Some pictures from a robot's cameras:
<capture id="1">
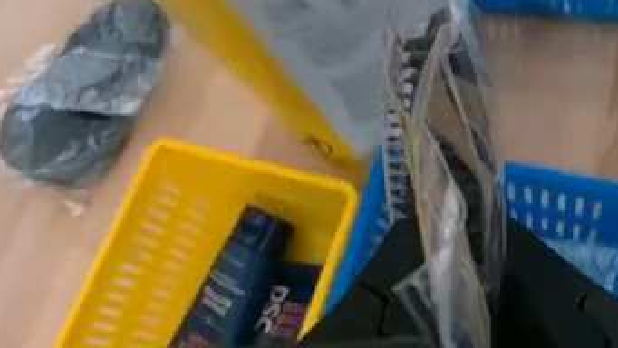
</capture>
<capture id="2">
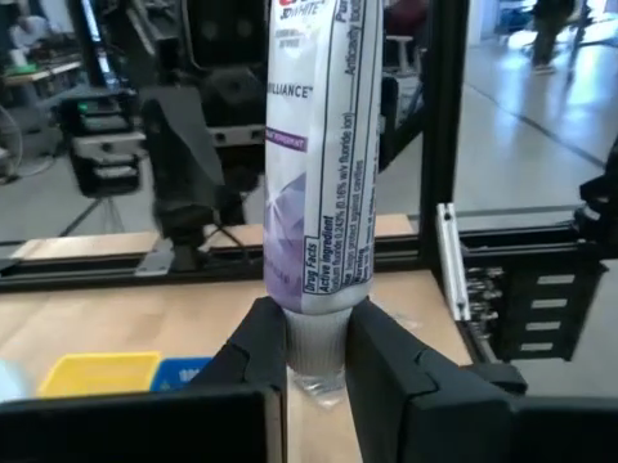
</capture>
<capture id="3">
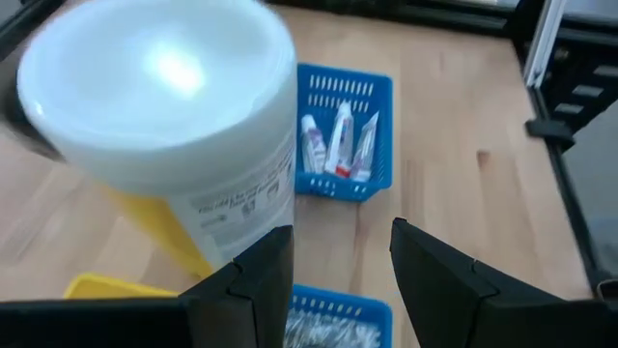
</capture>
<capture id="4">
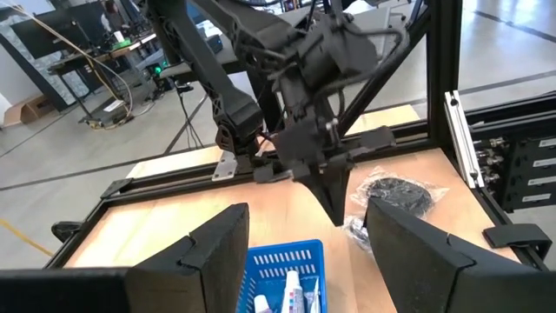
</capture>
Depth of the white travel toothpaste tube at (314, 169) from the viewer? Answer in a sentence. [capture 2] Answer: I'd estimate 78 mm.
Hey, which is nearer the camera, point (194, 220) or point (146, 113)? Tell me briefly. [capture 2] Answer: Closer: point (146, 113)
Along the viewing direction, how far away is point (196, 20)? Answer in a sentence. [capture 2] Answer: I'd estimate 215 mm.
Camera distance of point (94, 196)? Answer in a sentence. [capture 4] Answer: Its depth is about 2521 mm.
